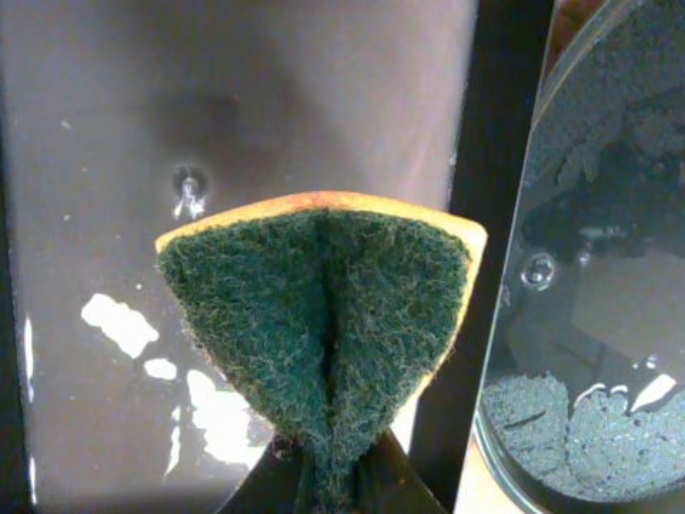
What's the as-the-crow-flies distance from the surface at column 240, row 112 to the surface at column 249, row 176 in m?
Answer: approx. 0.024 m
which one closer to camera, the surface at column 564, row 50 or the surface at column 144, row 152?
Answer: the surface at column 144, row 152
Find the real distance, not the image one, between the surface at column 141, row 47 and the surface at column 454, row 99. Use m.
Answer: approx. 0.124 m
